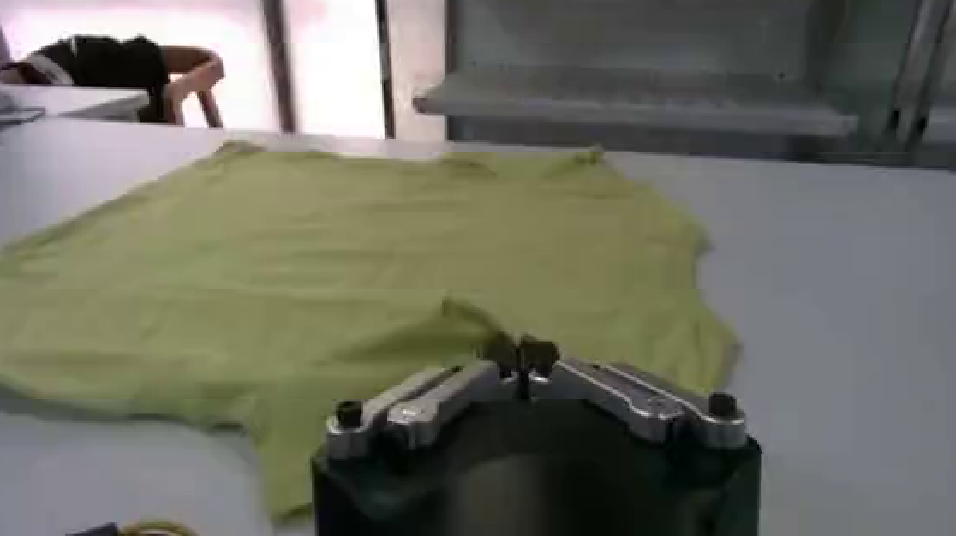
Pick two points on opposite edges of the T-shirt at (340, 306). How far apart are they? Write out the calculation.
True size ≈ 45.3 cm
Edge pixels: (32, 397), (678, 207)
Size in the image = √((678 - 32)² + (397 - 207)²) = 673 px
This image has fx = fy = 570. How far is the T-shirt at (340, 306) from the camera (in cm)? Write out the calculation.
Depth = focal length × true size / size in the image = 570 × 45.3 / 673 = 38.4 cm
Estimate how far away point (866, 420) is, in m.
0.267
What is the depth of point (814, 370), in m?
0.302
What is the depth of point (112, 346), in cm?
31.1
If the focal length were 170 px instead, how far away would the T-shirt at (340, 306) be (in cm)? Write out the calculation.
Depth = focal length × true size / size in the image = 170 × 45.3 / 673 = 11.4 cm
